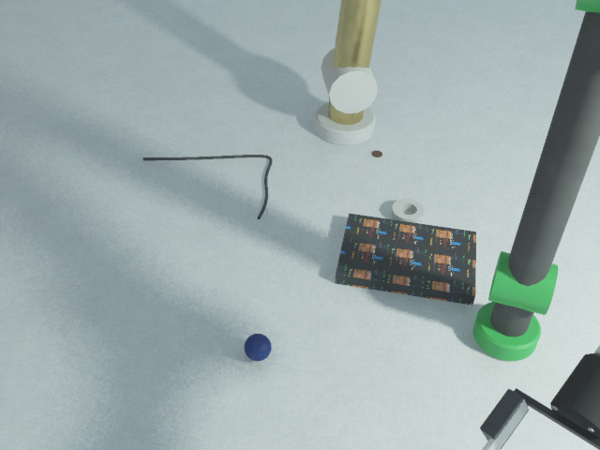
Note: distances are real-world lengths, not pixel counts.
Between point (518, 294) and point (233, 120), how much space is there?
2.490 feet

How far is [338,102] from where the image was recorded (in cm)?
138.4

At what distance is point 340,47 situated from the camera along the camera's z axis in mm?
1339

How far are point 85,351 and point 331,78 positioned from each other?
0.68 metres

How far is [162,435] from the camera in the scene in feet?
3.10

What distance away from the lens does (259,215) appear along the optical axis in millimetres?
1272

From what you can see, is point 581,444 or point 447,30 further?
point 447,30

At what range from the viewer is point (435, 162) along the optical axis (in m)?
1.41

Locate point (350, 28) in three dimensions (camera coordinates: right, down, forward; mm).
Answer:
(92, -361, 1305)

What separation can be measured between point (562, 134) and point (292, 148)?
700mm

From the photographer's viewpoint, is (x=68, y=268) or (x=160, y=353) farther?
(x=68, y=268)

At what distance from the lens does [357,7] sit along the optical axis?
127.5cm

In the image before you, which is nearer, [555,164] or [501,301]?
[555,164]

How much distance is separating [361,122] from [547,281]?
601 millimetres

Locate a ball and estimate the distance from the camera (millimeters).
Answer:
[258,347], 1014 millimeters

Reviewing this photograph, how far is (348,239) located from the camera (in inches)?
47.44

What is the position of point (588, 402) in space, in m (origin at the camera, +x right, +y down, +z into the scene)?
(0.244, 0.151, 0.602)

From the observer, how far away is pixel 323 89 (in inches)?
63.23
